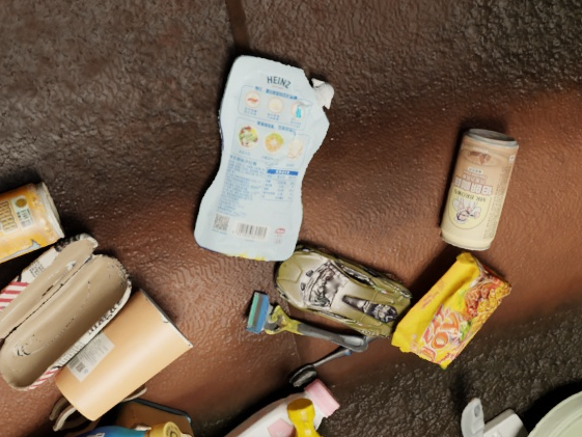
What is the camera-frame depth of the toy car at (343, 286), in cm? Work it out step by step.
Edges: (277, 266), (401, 315)
Physical size parallel to the image plane ≈ 14.2 cm
Size in pixels = √((401 − 277)² + (315 − 266)²) = 133 px
Focal length ≈ 950 px
Distance = focal length × physical size ÷ size in pixels = 950 × 14.2 ÷ 133 = 101.4 cm
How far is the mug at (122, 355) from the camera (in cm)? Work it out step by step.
Edges: (69, 403), (167, 317)
Physical size parallel to the image plane ≈ 12.8 cm
Size in pixels = √((167 − 69)² + (403 − 317)²) = 130 px
Distance = focal length × physical size ÷ size in pixels = 950 × 12.8 ÷ 130 = 93.5 cm
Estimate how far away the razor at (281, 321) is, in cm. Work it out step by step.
Edges: (250, 300), (365, 349)
Physical size parallel to the image plane ≈ 13.4 cm
Size in pixels = √((365 − 250)² + (349 − 300)²) = 125 px
Distance = focal length × physical size ÷ size in pixels = 950 × 13.4 ÷ 125 = 101.8 cm
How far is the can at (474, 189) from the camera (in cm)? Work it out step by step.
Edges: (492, 131), (463, 249)
Physical size parallel to the image plane ≈ 12.7 cm
Size in pixels = √((492 − 463)² + (249 − 131)²) = 122 px
Distance = focal length × physical size ÷ size in pixels = 950 × 12.7 ÷ 122 = 98.9 cm
